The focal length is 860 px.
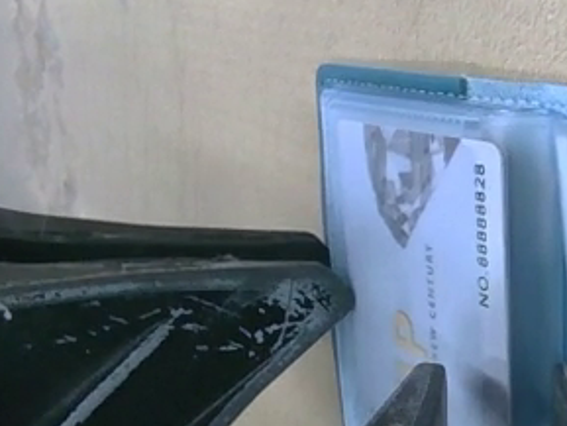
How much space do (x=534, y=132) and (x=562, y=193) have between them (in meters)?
0.01

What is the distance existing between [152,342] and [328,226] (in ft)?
0.14

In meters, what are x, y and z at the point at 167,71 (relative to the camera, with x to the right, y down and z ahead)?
(-0.035, -0.045, 0.302)

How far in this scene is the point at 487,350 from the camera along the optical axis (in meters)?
0.14

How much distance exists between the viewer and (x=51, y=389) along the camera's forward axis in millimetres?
181

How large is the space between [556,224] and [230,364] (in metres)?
0.08

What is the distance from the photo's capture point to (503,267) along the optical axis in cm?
13.6

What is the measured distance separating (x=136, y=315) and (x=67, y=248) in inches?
1.02

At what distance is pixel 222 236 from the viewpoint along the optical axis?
199 millimetres

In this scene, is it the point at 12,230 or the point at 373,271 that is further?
the point at 12,230

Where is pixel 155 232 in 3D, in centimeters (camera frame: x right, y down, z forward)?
(-2.6, 0.5, 20.1)

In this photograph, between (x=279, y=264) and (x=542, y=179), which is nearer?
(x=542, y=179)

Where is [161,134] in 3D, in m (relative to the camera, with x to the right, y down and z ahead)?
(-0.040, -0.026, 0.319)

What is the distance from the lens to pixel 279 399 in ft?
0.89

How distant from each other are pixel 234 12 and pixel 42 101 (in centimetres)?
23.8

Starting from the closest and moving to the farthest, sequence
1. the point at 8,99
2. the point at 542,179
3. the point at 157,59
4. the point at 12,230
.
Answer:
the point at 542,179
the point at 12,230
the point at 157,59
the point at 8,99

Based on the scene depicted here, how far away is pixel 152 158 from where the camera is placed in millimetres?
333

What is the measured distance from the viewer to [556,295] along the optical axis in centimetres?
13.6

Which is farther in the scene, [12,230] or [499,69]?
[12,230]

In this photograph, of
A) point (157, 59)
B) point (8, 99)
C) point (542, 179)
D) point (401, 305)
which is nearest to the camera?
point (542, 179)

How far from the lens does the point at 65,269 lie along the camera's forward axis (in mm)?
179

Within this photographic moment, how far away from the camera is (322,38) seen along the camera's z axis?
8.12 inches

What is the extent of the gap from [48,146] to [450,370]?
35.3cm
